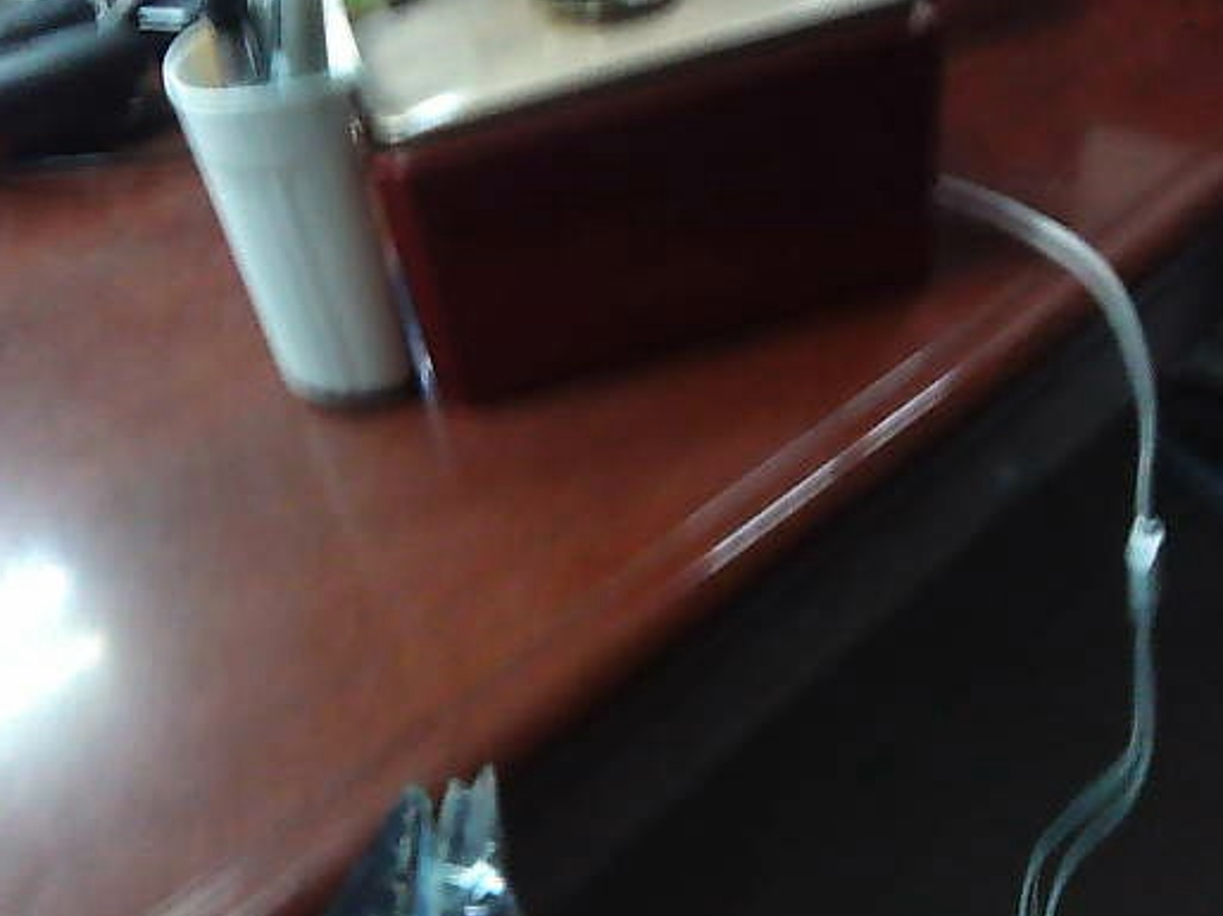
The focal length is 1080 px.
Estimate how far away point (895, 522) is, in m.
0.284
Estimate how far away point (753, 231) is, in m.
0.306
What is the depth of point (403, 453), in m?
0.307
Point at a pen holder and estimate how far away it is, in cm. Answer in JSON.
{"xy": [272, 148], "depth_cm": 27.7}
